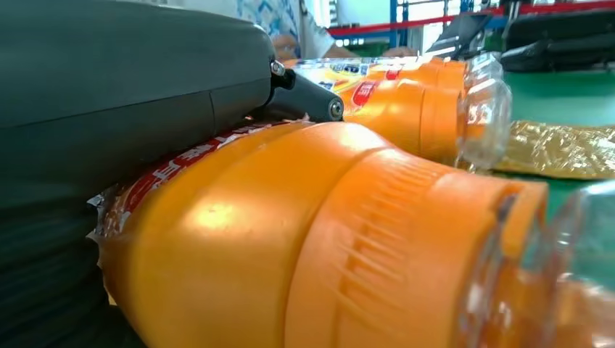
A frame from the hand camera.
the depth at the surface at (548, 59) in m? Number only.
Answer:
0.594
